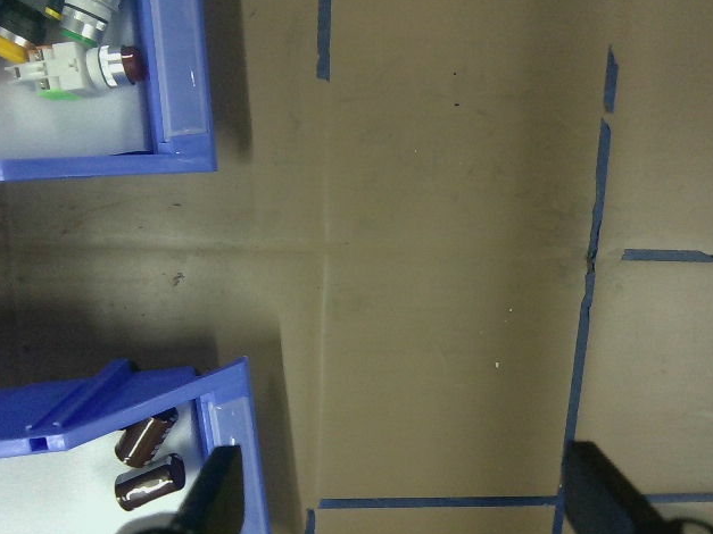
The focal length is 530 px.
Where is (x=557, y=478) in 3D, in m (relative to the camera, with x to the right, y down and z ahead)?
(0.183, 0.192, 0.474)

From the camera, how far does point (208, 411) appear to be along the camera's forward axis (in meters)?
0.363

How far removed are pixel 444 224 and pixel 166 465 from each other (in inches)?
11.19

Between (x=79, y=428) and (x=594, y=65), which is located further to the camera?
(x=594, y=65)

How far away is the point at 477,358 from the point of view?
44.7 cm

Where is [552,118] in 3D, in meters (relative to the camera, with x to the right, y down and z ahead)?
(0.154, -0.117, 0.412)

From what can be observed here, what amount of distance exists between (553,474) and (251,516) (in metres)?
0.274

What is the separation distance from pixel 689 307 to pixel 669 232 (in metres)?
0.071

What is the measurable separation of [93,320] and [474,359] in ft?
1.037

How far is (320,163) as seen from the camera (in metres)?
0.410

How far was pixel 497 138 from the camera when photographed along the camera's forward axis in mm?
413

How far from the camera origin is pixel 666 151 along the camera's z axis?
42.2 centimetres

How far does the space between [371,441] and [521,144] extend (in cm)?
27.9

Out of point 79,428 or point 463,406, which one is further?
point 463,406

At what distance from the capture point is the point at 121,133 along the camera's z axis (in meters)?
0.387

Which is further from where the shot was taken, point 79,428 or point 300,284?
point 300,284

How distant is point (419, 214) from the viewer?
0.421m

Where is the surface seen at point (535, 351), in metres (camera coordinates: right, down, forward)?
(0.153, 0.073, 0.448)

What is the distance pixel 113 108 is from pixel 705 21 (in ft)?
1.501

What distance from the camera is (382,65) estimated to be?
39.9 centimetres

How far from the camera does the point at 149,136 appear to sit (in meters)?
0.385
